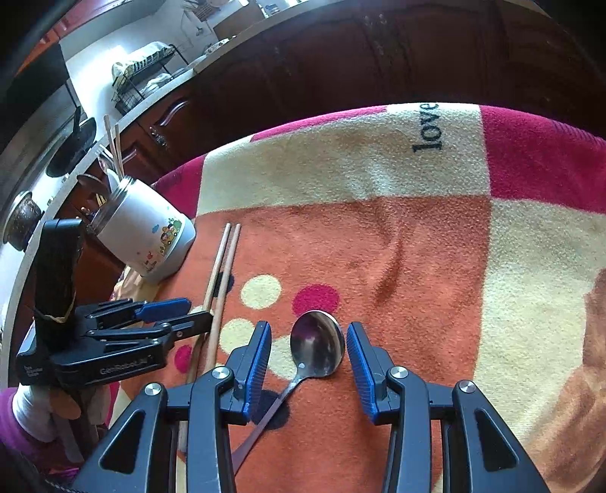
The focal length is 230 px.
dist the metal spoon at pixel (316, 349) to the white canister at pixel (146, 231)?
Answer: 0.228m
From the camera, how far is the white canister at pixel (146, 231)?
Answer: 0.222m
Please give distance of pixel (380, 323) from pixel (312, 210).
Answer: 0.116m
the depth at pixel (287, 431)?
Answer: 0.122m
I'm trying to figure out if the metal spoon at pixel (316, 349) or pixel (189, 184) is closer to the camera. Which?
Answer: the metal spoon at pixel (316, 349)
Relative to the camera, is pixel (350, 403) farther off than pixel (258, 357)? Write 1 for yes and 0 for no.
Answer: 1
